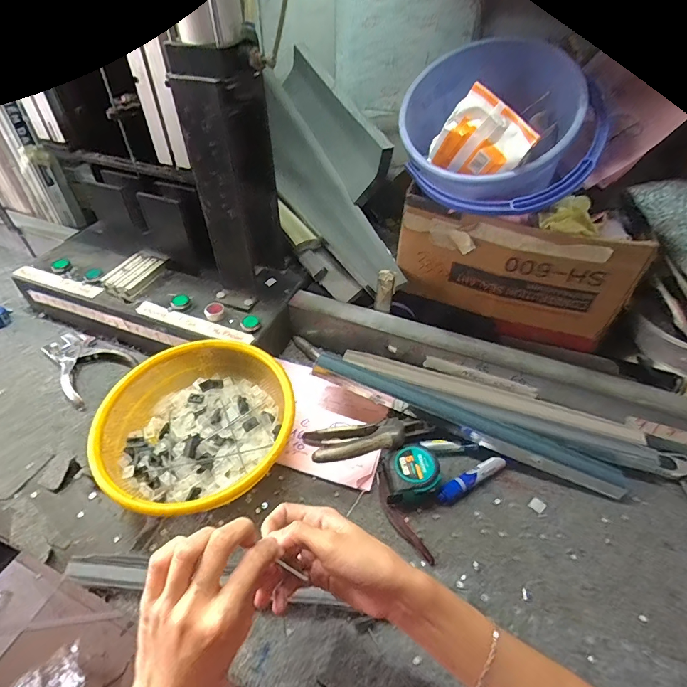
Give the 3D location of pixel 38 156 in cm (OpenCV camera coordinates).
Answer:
(-51.5, -31.7, 69.0)

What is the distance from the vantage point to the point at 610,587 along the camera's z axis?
0.436m

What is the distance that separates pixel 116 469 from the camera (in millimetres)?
486

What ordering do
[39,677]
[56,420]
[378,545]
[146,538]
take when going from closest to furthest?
[378,545] < [146,538] < [56,420] < [39,677]

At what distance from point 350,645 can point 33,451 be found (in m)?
0.460

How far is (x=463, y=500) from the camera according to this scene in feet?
1.626

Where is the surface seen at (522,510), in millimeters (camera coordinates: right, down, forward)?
(216, 201, 493)

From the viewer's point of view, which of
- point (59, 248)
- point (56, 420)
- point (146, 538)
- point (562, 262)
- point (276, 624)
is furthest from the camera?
point (59, 248)

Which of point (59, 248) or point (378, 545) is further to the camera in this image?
point (59, 248)

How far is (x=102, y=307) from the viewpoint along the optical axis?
2.074 feet

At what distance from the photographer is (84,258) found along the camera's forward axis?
67.9cm

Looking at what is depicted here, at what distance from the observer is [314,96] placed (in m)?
0.756

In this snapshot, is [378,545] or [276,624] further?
[276,624]

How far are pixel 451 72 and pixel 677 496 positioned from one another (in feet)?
1.942

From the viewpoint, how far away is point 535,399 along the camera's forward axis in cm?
56.2

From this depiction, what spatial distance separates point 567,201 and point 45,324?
0.815 meters

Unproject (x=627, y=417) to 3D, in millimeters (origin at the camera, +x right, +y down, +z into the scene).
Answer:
(368, 95, 528)

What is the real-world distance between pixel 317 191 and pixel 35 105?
0.405 m

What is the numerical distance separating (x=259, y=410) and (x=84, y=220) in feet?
1.854

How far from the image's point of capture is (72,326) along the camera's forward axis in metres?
0.701

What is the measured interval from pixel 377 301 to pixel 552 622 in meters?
0.431

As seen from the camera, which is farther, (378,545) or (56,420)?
(56,420)

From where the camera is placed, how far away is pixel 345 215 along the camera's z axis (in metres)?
0.648
